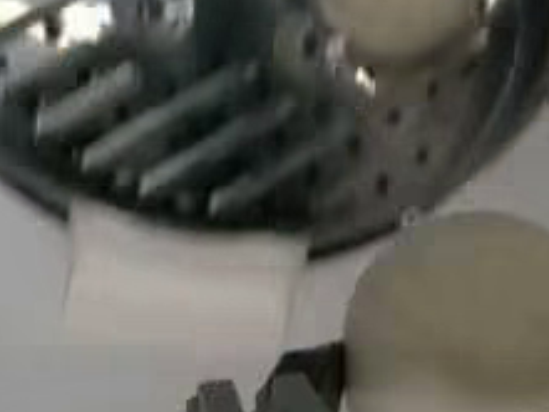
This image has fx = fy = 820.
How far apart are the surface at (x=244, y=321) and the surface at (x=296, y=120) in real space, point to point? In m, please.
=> 0.112
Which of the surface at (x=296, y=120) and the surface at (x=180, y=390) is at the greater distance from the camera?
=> surface at (x=180, y=390)
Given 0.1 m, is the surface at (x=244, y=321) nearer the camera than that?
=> no
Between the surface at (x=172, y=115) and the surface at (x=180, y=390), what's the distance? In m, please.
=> 0.189
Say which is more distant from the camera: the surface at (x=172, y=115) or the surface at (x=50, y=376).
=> surface at (x=50, y=376)
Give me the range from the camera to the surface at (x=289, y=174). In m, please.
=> 0.381
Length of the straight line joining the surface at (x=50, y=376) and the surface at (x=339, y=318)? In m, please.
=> 0.165
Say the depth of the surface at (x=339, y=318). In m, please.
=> 0.510
